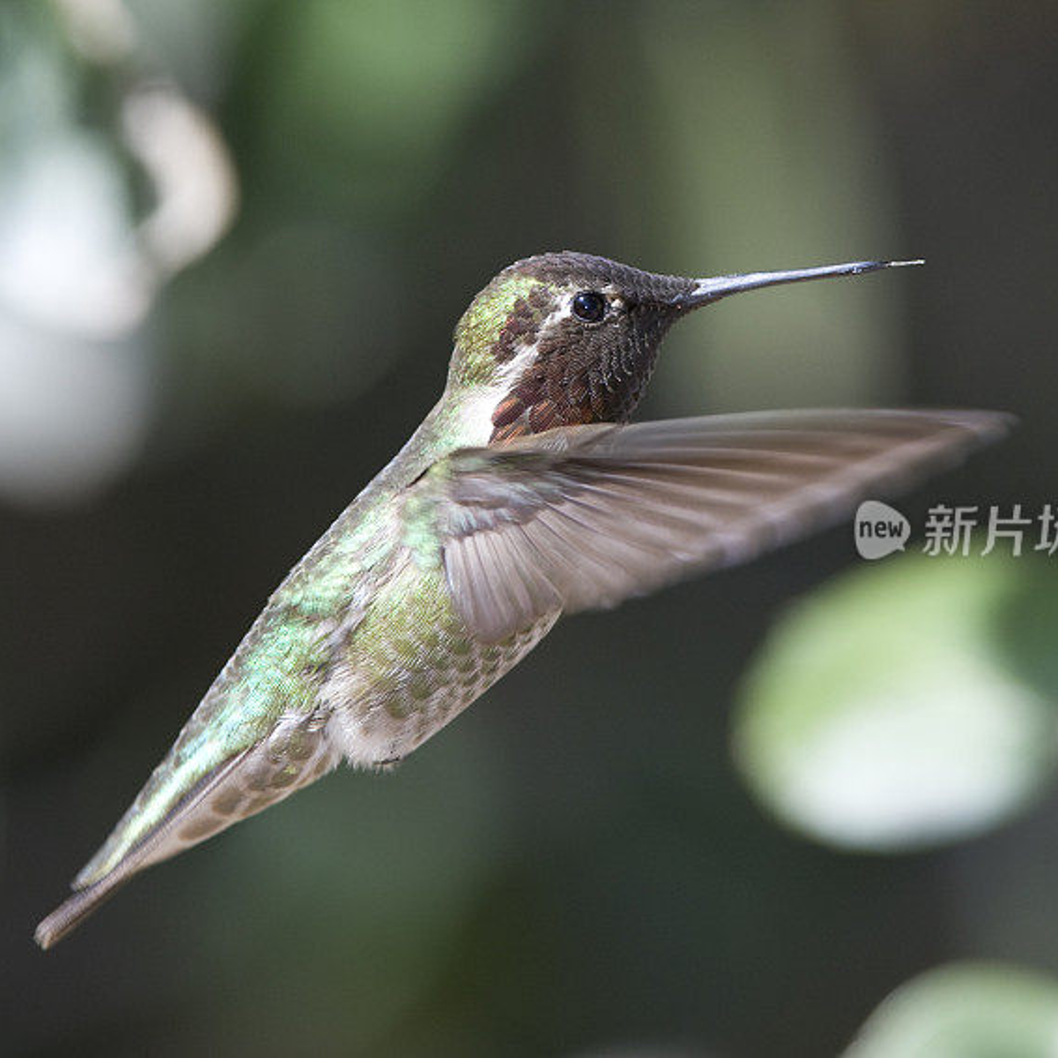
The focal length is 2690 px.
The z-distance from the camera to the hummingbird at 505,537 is 9.2 inches.
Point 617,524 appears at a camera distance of 8.8 inches.
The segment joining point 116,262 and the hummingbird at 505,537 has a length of 3.7 inches.
